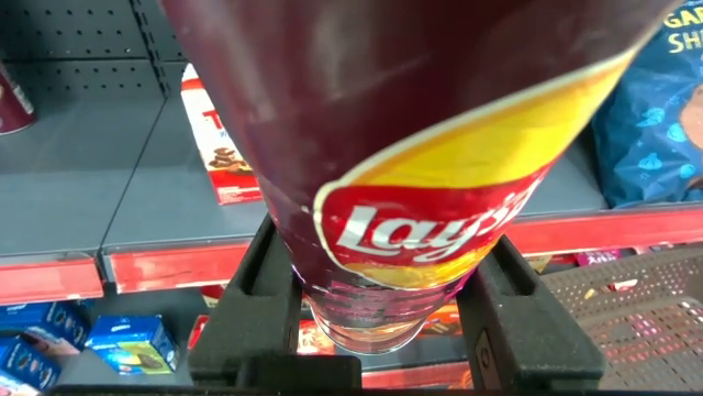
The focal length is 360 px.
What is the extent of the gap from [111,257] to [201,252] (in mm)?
85

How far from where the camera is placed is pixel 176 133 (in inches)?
18.42

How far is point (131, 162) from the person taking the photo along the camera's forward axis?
1.419 feet

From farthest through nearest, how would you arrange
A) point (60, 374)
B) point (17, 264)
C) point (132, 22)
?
point (60, 374) → point (132, 22) → point (17, 264)

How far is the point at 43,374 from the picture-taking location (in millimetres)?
633

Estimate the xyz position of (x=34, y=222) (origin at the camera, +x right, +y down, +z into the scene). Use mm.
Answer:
(-329, 26, 372)

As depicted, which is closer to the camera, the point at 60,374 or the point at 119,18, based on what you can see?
the point at 119,18

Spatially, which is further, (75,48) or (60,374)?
(60,374)

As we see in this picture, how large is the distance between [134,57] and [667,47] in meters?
0.646

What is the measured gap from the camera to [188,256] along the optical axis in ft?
1.168

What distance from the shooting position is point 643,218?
39.8cm

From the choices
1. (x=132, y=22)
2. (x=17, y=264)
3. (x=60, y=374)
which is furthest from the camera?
(x=60, y=374)

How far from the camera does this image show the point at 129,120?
0.485 metres

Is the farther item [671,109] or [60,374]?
[60,374]

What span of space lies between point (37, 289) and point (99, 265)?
0.064m

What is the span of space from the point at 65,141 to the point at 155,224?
20.7 cm

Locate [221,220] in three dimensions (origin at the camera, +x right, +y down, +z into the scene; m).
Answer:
(-0.136, 0.024, 0.378)

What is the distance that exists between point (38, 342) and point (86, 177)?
414 millimetres

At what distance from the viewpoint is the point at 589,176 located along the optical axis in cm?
43.0

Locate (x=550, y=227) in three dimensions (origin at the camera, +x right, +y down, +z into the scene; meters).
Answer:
(0.219, 0.033, 0.391)

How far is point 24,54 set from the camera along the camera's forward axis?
484mm

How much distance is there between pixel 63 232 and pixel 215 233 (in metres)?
0.157

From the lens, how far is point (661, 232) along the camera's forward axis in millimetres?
405
